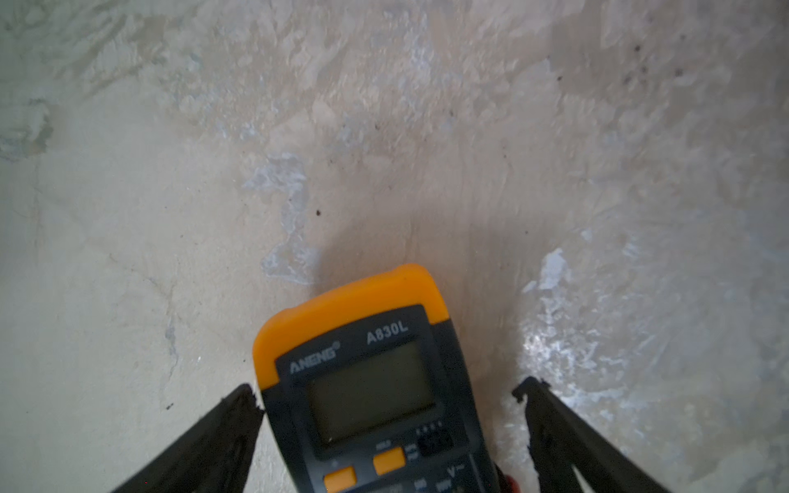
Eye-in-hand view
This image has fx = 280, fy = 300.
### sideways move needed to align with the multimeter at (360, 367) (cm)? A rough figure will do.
In the left-right direction, the multimeter at (360, 367) is displaced from the claw by 1cm to the left.

